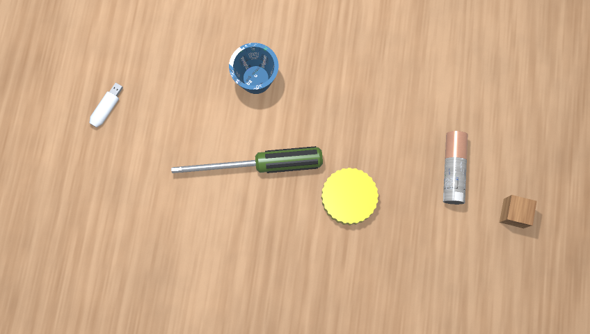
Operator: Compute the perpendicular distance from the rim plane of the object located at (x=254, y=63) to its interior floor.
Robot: ~3.4 cm.
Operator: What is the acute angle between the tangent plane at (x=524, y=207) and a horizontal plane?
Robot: ~0°.
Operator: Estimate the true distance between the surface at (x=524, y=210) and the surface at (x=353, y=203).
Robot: ~16.2 cm.
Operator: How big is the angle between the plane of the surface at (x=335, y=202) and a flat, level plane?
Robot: ~0°.
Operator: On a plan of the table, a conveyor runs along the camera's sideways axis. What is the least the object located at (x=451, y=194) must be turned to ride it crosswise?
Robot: ~6°.
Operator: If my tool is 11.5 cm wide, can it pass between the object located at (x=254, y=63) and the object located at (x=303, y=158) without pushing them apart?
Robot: No.
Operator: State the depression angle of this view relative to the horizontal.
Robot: ~78°.
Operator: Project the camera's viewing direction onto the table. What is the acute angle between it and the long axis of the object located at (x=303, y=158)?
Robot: ~85°.
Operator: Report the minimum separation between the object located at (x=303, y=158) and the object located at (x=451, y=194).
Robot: ~12.0 cm.
